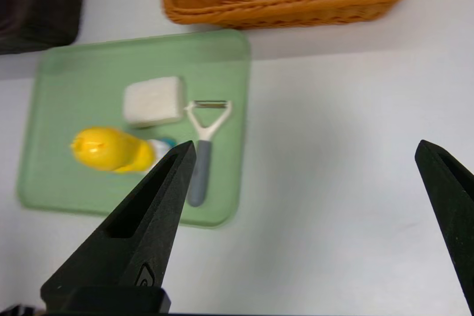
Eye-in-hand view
Q: If the robot finishes with the peeler and moves on to the yellow duck toy, is its sideways motion in the image to the left or right?
A: left
Q: If the arm was aimed at the yellow duck toy but stopped at the peeler, on which side of its target did it miss, right or left?
A: right
Q: Does hugging the right side of the frame give less or more clearance from the white block at (153, 101) than hugging the left side?
A: more
